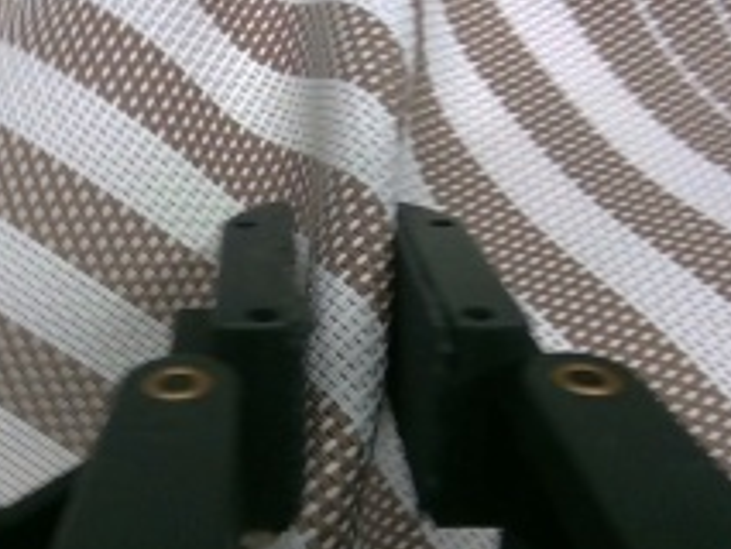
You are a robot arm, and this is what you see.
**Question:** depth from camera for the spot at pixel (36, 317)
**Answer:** ~11.4cm.

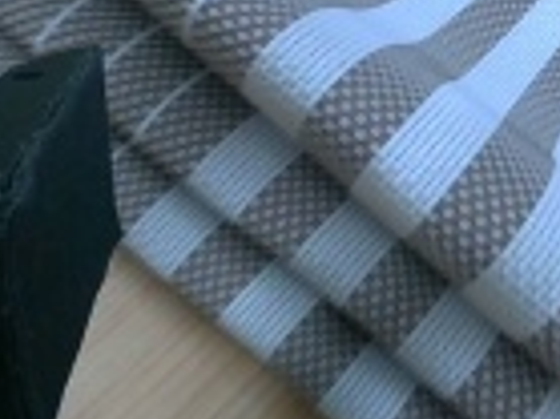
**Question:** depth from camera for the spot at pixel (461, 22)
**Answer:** ~21.1cm.

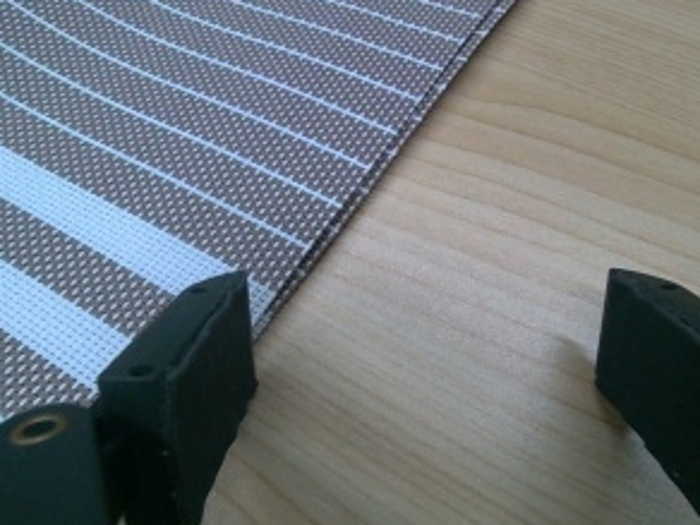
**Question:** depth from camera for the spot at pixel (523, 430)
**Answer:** ~10.8cm.

